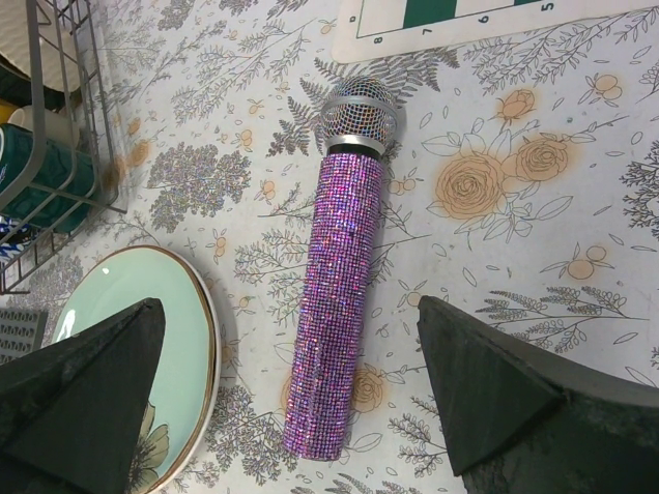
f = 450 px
Of left or right, which half of the picture lacks the teal mug? Answer: right
If the arm picks up the teal mug and sets it down on the purple glitter microphone, is its sideways motion in the image leftward? Answer: no
Turning the picture 90 degrees anticlockwise into portrait, which half would hold the plate located at 143,271, the top or bottom? Answer: bottom
